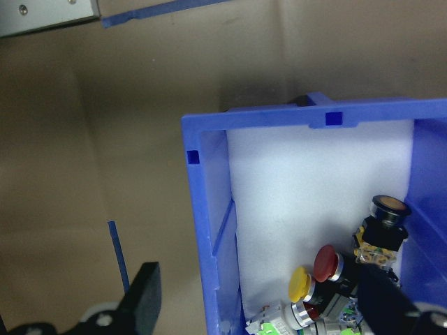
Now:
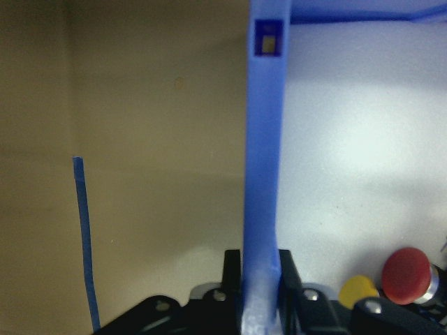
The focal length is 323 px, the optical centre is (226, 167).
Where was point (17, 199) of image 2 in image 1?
[72, 257]
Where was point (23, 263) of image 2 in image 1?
[82, 303]
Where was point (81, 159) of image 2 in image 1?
[113, 222]
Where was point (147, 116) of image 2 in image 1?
[153, 187]
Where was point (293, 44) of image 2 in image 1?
[234, 132]
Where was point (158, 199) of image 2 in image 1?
[170, 241]
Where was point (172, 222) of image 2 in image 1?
[182, 255]
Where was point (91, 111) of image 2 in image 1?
[115, 190]
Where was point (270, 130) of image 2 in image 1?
[208, 206]
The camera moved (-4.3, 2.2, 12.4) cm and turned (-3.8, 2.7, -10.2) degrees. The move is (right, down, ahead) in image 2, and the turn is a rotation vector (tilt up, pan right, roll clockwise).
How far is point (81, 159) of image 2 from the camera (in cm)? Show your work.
Match in image 1: (113, 222)
Lens distortion: small
Without the rotation = (113, 222) rotated by (3.8, -2.7, 10.2) degrees = (90, 179)
Parallax in y = 179 - 159 = 20 px
Pixels from centre = 179 - 167 = 12 px
Depth = (focal length · move down - pixels from centre · move ahead) / parallax = (323 · 2.2 - 12 · 12.4) / 20 = (710.6 - 148.8) / 20 = 561.8 / 20 = 28.1 cm
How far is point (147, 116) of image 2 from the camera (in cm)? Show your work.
Match in image 1: (153, 187)
Lens distortion: small
Without the rotation = (153, 187) rotated by (3.8, -2.7, 10.2) degrees = (136, 151)
Parallax in y = 151 - 116 = 35 px
Pixels from centre = 151 - 167 = -16 px
Depth = (focal length · move down - pixels from centre · move ahead) / parallax = (323 · 2.2 - (-16) · 12.4) / 35 = (710.6 - (-198.4)) / 35 = 909 / 35 = 26.0 cm
